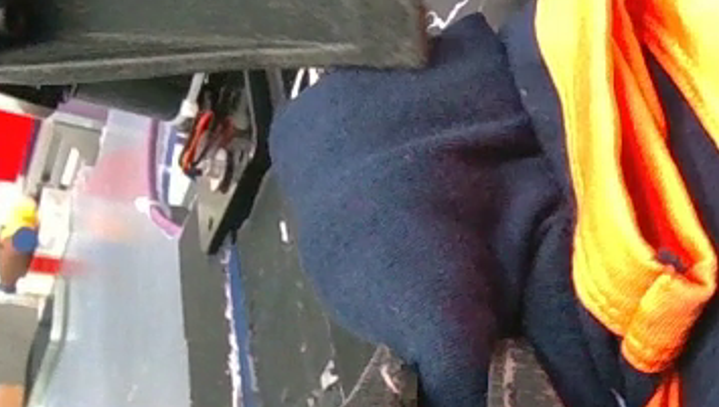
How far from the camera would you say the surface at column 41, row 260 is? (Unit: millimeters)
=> Approximately 868 millimeters.
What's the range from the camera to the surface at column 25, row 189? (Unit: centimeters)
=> It's 97.7 centimeters away.
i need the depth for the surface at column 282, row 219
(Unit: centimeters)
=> The surface at column 282, row 219 sits about 34.4 centimeters away.
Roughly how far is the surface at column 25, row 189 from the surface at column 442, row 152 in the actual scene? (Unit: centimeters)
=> About 90.5 centimeters.
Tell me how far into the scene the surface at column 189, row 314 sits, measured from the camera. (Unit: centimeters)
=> Estimated at 42.2 centimeters.
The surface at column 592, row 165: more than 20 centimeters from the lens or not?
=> Nope.
